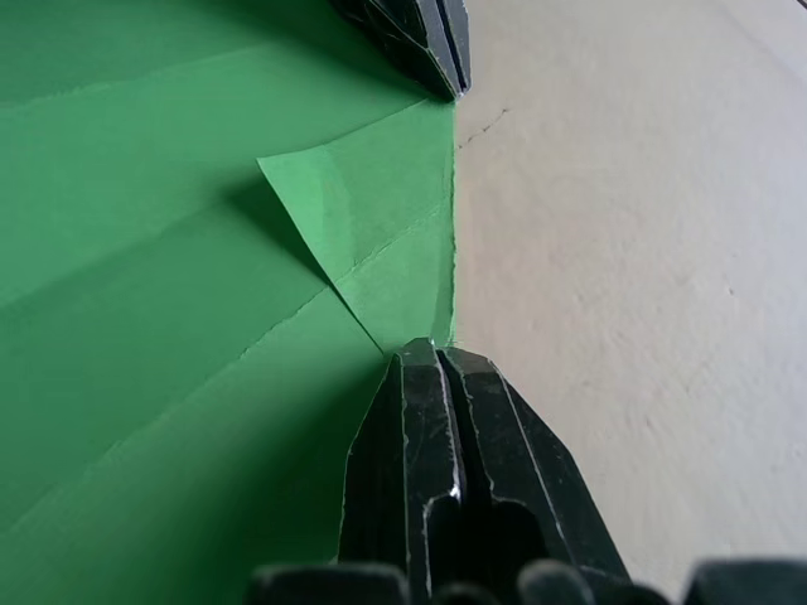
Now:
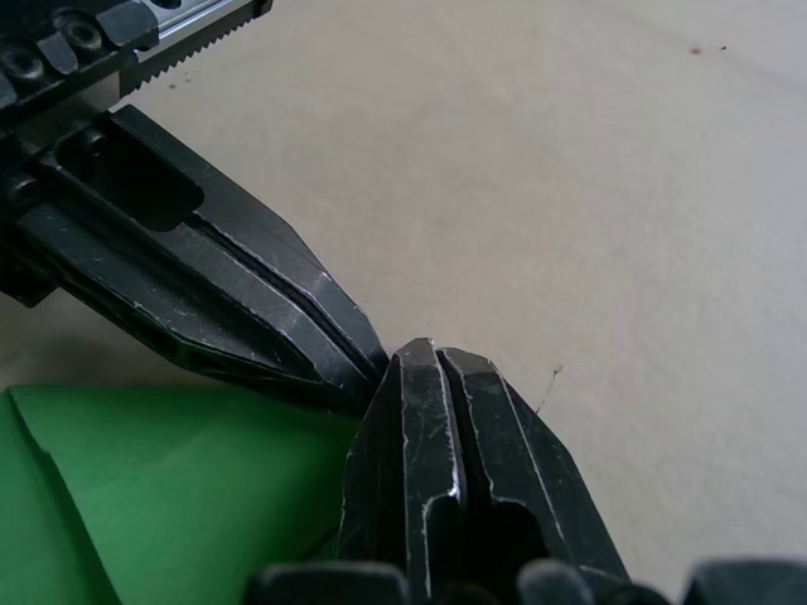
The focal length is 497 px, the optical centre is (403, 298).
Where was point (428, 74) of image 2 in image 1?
out of view
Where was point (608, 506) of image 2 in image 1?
[559, 150]
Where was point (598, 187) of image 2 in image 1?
out of view
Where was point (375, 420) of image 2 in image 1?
on the gripper
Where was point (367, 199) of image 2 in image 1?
out of view
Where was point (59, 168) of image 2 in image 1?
moved
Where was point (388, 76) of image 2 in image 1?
out of view
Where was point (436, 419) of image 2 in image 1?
on the gripper
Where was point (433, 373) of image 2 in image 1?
on the gripper
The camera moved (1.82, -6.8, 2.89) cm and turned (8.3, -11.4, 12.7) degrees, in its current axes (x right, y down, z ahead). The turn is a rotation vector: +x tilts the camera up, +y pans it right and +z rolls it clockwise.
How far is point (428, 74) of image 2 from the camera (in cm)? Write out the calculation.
In image 1: out of view, so can't triangulate
Depth ≈ 16.3 cm
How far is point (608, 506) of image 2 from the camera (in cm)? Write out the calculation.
In image 1: (559, 150)
Lens distortion: small
Without the rotation = (559, 150) rotated by (-8.3, 11.4, -12.7) degrees = (636, 174)
Shift in y = 174 − 506 = -332 px
Pixels from centre = 174 − 298 = -124 px
Depth = (focal length × move down − pixels from centre × move ahead) ÷ shift = (497 × (-6.8) − (-124) × 2.89) ÷ (-332) = (-3379.6 − (-358.36)) ÷ (-332) = -3021.24 ÷ (-332) = 9.1 cm
